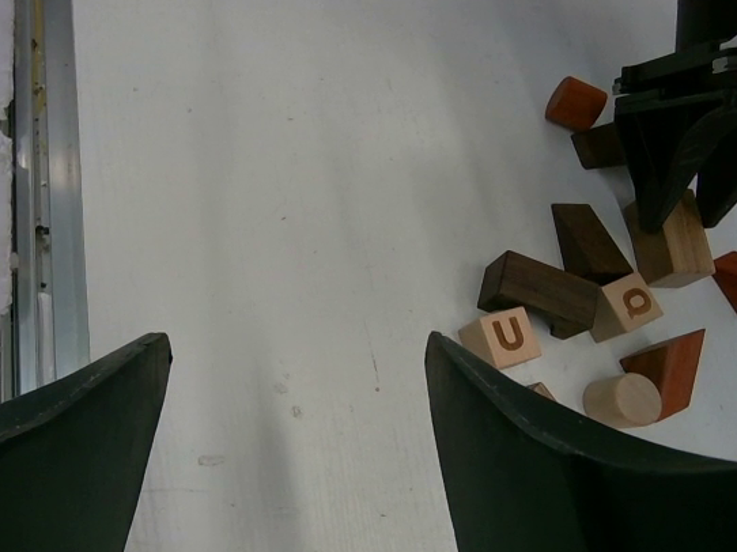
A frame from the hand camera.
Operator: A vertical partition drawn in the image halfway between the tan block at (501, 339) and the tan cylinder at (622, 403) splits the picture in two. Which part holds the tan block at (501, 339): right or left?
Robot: left
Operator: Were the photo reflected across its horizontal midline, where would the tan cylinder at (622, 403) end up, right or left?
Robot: right
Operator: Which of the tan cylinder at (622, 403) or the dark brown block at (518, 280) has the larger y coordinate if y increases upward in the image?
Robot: the dark brown block
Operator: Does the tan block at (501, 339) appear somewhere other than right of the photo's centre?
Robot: no
